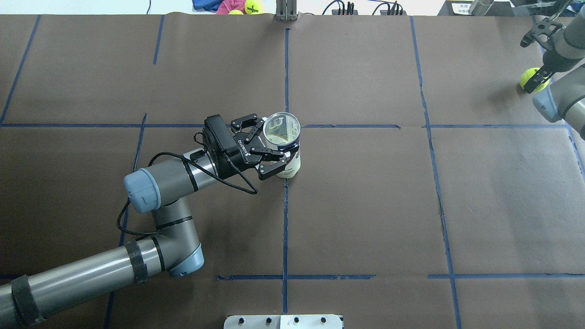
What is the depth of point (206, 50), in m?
0.984
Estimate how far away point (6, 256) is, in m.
0.762
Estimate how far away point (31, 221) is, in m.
0.793
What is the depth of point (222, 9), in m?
1.159
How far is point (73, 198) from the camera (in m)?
0.818
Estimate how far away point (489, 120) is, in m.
0.905
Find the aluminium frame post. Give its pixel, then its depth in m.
(285, 9), 0.989 m
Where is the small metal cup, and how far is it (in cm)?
(477, 7), 107.3 cm
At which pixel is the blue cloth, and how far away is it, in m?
(208, 5), 1.175 m
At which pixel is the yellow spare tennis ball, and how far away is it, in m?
(251, 7), 1.118 m
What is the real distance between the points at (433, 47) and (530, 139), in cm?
38.7
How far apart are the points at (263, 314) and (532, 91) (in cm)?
93.6
